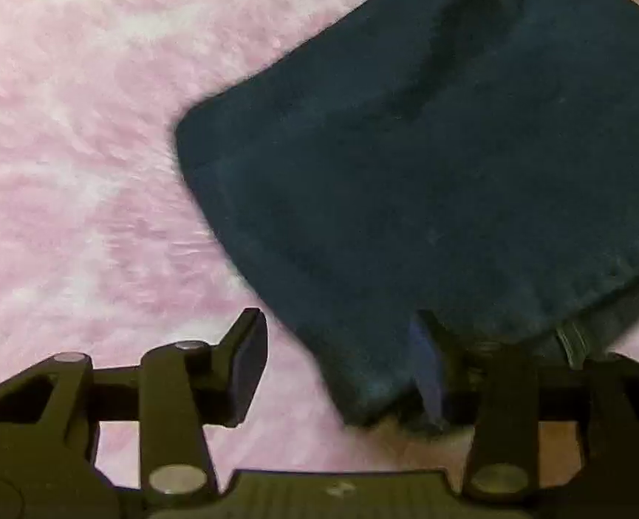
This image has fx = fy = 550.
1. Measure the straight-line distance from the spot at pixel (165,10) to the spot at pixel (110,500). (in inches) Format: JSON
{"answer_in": 17.1}
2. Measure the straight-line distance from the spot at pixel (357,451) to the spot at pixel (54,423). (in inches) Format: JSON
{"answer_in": 8.1}
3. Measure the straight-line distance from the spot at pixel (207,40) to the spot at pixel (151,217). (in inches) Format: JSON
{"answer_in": 5.9}
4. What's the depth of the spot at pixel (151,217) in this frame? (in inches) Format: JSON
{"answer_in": 13.2}
